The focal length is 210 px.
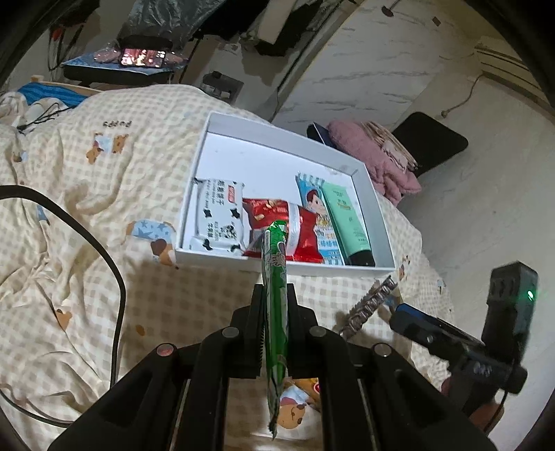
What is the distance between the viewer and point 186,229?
196 mm

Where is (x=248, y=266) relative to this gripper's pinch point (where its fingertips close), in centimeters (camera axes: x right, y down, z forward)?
(-2.2, -0.6, 6.9)

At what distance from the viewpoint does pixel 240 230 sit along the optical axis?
0.205m

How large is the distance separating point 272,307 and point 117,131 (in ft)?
0.968

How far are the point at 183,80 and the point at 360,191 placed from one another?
5.657ft

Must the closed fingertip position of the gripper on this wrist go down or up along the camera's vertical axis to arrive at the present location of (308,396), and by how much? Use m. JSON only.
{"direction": "down", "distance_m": 0.112}

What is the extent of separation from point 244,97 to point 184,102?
152.7cm

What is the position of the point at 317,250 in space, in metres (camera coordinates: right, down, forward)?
(0.046, 0.014, 0.212)

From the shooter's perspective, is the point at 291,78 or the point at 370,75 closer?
the point at 370,75

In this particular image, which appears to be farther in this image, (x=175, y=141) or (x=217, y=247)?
(x=175, y=141)

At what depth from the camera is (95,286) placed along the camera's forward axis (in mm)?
146

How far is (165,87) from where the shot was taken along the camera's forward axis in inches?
10.16

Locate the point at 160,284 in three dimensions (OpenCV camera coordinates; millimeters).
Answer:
(-98, 42, 167)

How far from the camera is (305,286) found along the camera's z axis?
0.777 feet

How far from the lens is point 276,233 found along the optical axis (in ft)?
0.387

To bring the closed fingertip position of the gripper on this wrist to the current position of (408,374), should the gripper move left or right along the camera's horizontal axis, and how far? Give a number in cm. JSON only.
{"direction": "right", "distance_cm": 4.6}

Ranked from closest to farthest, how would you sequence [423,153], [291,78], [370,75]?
[423,153], [370,75], [291,78]

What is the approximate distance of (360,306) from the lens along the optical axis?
237 mm

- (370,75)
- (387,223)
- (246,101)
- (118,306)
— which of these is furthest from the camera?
(246,101)

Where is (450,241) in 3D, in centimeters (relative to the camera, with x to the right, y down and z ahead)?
(70.6, 1.7, 62.4)

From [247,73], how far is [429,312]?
1.837m

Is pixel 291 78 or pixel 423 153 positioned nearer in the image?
pixel 423 153

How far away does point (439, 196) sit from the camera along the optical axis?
0.718 m

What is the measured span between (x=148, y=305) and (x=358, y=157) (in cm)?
74.1

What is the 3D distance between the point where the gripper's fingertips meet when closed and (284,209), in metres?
0.094

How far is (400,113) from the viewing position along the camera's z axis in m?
1.038

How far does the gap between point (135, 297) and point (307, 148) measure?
295 millimetres
